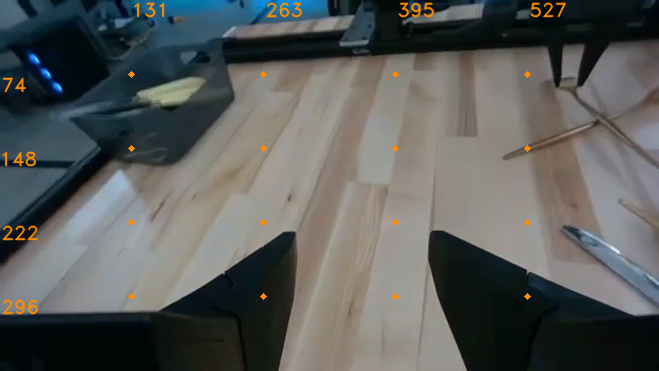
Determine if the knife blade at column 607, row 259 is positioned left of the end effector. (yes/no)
no
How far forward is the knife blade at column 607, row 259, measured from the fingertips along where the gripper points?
0.12m
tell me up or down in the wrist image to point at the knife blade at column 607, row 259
down
